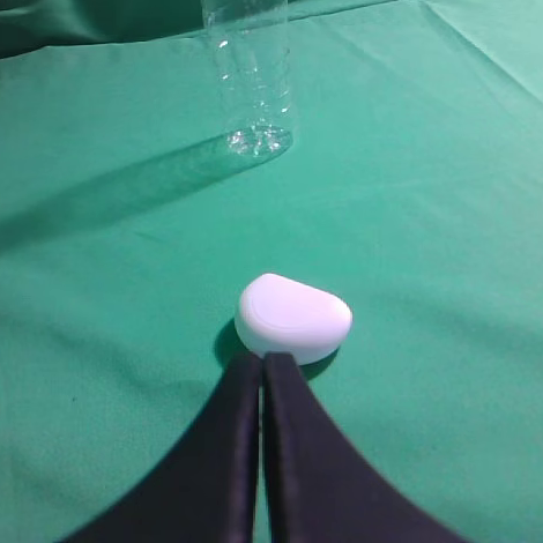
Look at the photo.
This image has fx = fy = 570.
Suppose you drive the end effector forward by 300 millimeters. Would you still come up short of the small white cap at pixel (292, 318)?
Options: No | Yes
No
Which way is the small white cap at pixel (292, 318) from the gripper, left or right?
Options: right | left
right
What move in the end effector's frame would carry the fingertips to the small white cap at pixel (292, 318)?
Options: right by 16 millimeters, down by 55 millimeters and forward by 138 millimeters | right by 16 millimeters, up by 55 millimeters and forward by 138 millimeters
right by 16 millimeters, down by 55 millimeters and forward by 138 millimeters
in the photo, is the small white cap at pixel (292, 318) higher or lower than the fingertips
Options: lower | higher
higher
